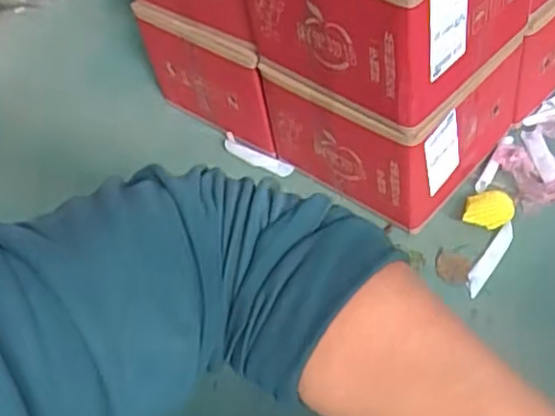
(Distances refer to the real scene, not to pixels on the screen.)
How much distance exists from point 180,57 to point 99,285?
1044 millimetres

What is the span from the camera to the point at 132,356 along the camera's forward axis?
260 mm

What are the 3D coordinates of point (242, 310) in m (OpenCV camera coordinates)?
(-0.015, 0.044, 0.299)

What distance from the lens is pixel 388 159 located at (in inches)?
38.80

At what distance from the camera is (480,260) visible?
3.398 feet

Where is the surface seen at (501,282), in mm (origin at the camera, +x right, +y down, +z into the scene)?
(344, 115, 1032)

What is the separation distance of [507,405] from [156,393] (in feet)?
0.434

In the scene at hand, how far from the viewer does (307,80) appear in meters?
1.021

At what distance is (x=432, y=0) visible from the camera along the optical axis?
764 mm

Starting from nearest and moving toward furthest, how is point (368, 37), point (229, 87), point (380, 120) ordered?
point (368, 37) → point (380, 120) → point (229, 87)

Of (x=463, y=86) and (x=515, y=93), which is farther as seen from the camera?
(x=515, y=93)

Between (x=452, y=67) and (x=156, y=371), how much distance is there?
0.731m

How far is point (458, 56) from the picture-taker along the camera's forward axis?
0.896m

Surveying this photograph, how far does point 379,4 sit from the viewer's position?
794 mm

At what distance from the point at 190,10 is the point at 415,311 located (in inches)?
38.71

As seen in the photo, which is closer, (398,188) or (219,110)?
(398,188)

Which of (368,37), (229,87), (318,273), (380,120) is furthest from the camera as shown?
(229,87)

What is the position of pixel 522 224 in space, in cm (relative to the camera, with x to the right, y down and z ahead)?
(38.3, 2.5, 105.0)

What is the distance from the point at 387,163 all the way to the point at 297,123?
0.604 feet

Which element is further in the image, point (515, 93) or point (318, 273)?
point (515, 93)

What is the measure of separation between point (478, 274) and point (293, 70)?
0.414 meters

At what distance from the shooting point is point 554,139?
1154mm

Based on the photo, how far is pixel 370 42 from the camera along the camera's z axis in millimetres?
849
